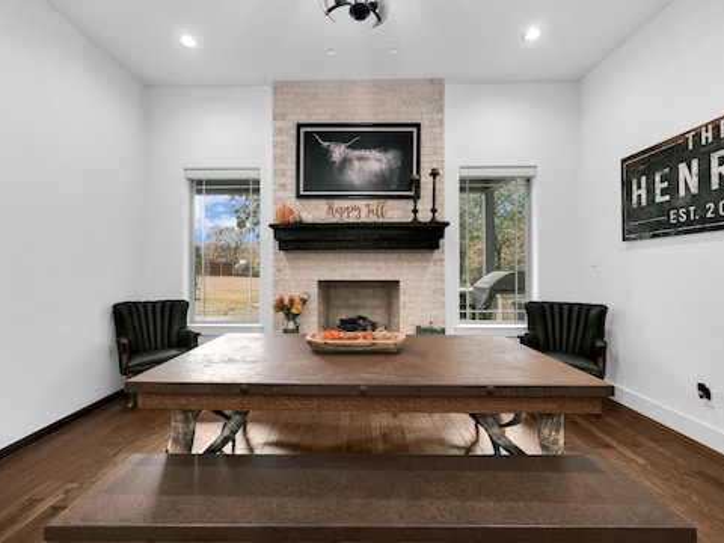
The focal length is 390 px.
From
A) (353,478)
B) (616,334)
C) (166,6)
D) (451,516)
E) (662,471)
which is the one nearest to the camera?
(451,516)

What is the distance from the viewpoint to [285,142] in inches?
165

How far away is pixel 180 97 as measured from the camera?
4.15 meters

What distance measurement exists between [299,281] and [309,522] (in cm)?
321

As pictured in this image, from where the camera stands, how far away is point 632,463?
2.44 meters

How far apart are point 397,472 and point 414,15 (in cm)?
318

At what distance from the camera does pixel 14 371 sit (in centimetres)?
248

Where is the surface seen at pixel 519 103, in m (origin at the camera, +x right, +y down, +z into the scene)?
(1.64, -1.76, 4.17)

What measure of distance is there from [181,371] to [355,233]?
106 inches

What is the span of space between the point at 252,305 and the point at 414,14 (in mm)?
3142

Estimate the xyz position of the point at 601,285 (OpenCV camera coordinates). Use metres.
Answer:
(2.26, 0.13, 3.80)

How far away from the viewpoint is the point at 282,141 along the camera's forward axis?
418 centimetres

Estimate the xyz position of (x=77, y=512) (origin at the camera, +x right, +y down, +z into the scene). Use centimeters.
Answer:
(-80, 67, 107)

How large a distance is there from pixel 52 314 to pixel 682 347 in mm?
4587

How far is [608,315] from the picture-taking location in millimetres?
3692

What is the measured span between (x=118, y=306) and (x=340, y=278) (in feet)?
6.89

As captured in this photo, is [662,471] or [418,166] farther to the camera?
[418,166]

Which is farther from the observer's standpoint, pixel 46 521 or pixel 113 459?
pixel 113 459

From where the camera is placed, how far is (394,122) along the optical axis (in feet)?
13.7

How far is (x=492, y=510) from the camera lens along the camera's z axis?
44.7 inches

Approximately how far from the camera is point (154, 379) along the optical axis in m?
1.38

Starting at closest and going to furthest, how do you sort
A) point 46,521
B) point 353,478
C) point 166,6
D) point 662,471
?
1. point 353,478
2. point 46,521
3. point 662,471
4. point 166,6

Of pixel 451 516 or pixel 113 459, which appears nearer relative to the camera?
pixel 451 516
